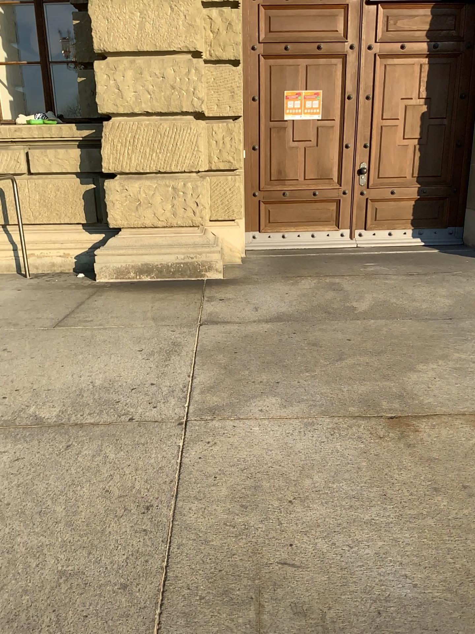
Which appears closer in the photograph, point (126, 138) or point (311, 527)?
point (311, 527)

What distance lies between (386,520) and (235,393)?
3.54ft

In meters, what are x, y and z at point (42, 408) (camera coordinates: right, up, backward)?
(-0.95, -0.48, -2.56)

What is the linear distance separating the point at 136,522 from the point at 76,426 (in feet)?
2.53

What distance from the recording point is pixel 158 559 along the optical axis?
159 centimetres

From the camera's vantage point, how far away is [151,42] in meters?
4.59

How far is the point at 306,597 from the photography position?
1448mm

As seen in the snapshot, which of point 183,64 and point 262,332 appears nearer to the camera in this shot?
point 262,332

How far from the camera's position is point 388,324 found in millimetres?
3656

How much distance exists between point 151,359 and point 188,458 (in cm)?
109

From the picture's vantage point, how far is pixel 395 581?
1.50 metres

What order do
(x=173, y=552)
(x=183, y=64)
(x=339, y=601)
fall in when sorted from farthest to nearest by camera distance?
(x=183, y=64), (x=173, y=552), (x=339, y=601)

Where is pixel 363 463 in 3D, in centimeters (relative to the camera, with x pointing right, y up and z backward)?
(50, -60, -206)

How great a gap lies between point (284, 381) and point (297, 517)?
1084 millimetres

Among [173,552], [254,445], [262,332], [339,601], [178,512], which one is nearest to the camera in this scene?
[339,601]

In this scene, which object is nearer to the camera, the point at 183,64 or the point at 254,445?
the point at 254,445

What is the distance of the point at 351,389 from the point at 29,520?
5.29 feet

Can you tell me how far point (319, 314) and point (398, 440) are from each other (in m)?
1.78

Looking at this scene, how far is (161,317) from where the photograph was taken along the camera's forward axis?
3883 mm

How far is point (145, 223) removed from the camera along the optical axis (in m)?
5.00

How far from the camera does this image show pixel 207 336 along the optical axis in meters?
3.47

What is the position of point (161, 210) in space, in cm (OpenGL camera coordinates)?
(-71, 94, -497)

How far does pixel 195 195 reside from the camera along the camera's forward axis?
4965 mm
